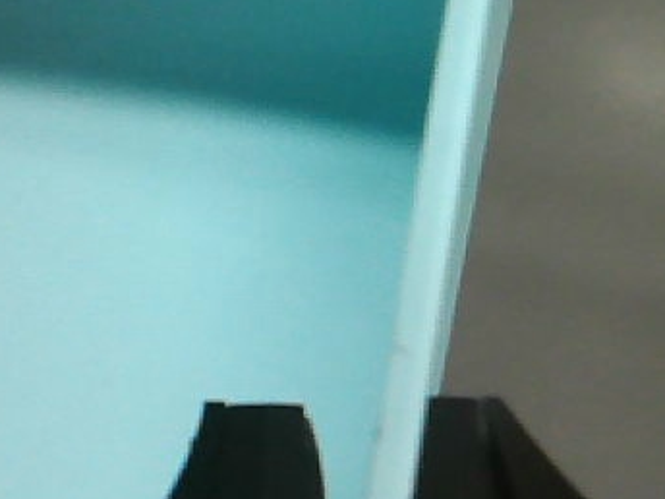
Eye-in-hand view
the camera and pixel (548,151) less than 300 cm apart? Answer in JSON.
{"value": true}

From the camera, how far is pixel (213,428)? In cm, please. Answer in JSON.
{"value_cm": 11.0}

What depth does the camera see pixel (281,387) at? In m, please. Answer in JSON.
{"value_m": 0.195}

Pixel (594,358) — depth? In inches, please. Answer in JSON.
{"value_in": 50.2}

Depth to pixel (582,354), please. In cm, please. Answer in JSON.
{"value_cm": 127.8}

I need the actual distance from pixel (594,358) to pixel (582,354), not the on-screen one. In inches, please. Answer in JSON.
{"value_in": 0.6}

